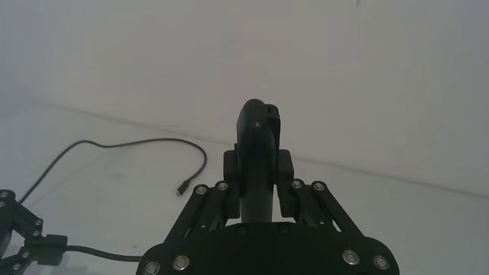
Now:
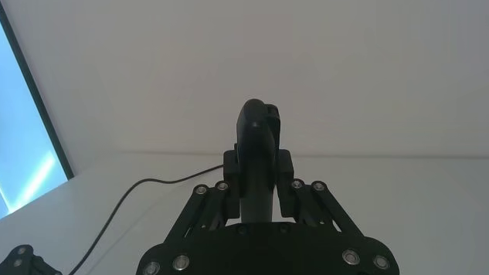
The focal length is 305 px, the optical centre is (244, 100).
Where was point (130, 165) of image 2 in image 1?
[67, 124]
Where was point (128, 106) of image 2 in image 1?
[74, 64]
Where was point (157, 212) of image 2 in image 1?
[93, 174]
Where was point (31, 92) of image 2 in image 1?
out of view
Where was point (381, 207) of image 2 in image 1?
hidden
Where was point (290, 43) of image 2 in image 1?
[248, 43]
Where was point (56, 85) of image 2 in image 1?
out of view
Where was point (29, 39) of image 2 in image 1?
out of view
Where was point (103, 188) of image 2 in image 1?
[35, 142]
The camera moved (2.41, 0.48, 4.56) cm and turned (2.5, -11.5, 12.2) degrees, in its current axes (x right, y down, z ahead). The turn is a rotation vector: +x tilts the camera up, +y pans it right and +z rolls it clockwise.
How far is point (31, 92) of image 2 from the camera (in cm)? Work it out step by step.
In image 1: out of view, so can't triangulate
Estimated depth: about 87.6 cm
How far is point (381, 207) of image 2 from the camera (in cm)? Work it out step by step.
In image 1: hidden, so can't triangulate
Estimated depth: about 39.9 cm
